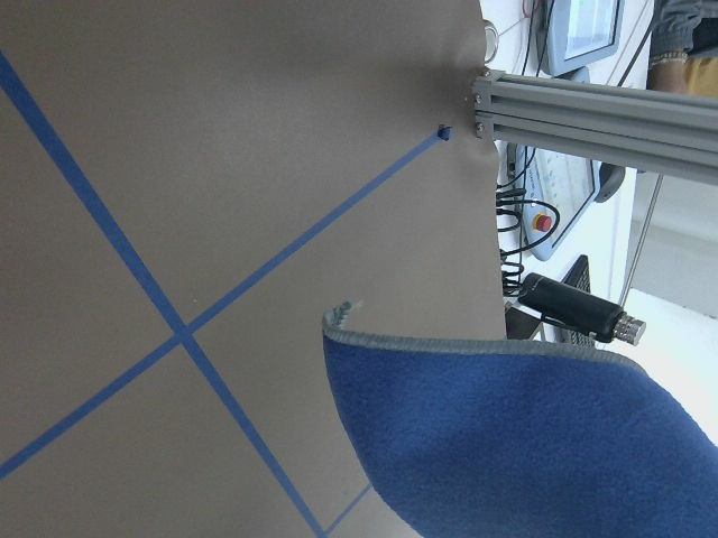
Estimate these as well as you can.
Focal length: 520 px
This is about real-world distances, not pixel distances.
The point at <70, 226> and the point at <369, 156> are 0.256 metres apart.
Checking the point at <102, 355> against the point at <479, 59>, the one with less depth is the point at <102, 355>.
The camera's distance to the point at <369, 156> comes out to 0.477 metres.
When the point at <499, 110> and the point at <15, 44> are compared by distance to the camera, the closer is the point at <15, 44>.
Of the point at <70, 226> and the point at <680, 108>, the one farther from the camera is the point at <680, 108>.
